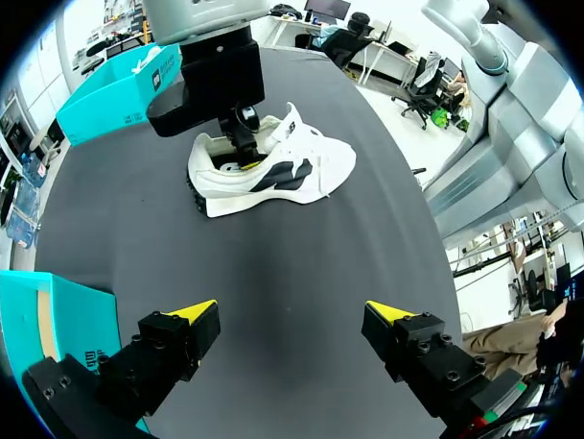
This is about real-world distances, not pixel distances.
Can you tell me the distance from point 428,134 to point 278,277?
3097 millimetres

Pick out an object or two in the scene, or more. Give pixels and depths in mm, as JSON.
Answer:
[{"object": "shoe", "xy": [274, 165], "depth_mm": 263}]

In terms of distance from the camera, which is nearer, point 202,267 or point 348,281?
point 202,267

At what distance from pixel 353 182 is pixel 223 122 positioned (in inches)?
11.26

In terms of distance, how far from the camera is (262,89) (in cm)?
15.6

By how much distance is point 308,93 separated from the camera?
0.52 m

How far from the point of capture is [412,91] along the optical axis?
6.598ft

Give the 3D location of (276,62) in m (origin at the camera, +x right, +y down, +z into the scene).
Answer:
(-0.059, -0.603, 0.608)

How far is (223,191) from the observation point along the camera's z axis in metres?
0.26

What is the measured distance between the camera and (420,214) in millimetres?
399

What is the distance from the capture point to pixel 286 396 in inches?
7.97

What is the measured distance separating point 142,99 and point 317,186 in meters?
0.45

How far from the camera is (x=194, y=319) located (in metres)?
0.07

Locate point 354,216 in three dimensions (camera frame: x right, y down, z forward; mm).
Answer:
(112, -6, 353)

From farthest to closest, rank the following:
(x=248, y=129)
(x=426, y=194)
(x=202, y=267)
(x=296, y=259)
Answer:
(x=426, y=194) → (x=296, y=259) → (x=202, y=267) → (x=248, y=129)

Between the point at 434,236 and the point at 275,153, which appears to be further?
the point at 434,236

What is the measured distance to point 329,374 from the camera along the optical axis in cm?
22.8

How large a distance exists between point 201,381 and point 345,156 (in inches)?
16.75
